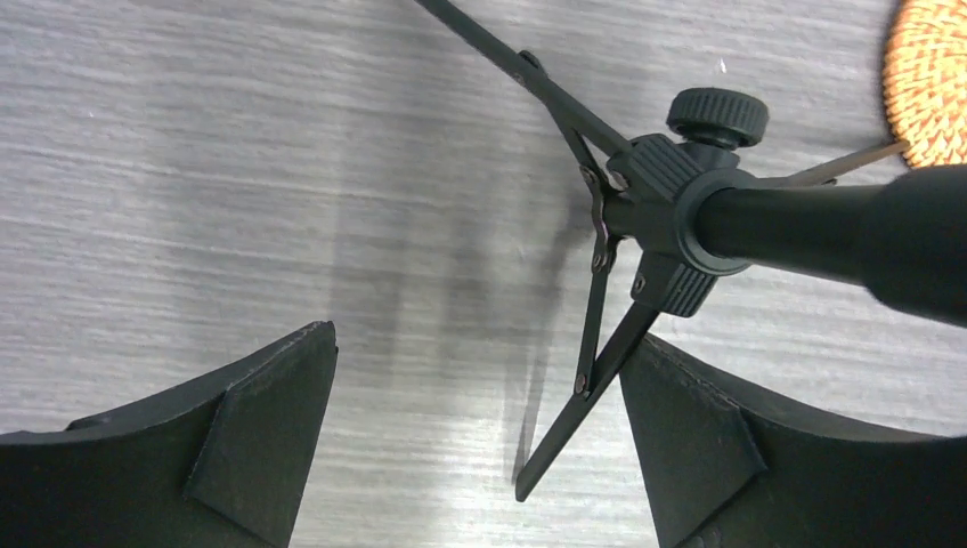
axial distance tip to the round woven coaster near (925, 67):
8 centimetres
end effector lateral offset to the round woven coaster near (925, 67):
right 16 centimetres
